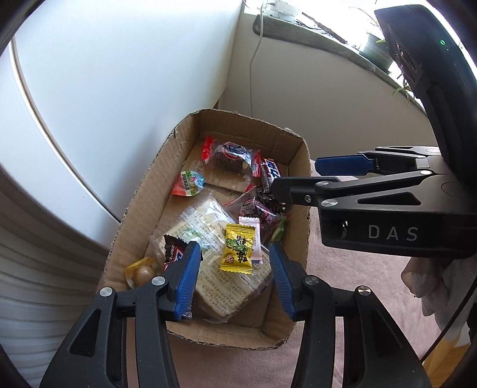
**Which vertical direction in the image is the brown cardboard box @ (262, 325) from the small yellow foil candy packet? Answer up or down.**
down

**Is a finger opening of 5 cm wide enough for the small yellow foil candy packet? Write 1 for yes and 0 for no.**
1

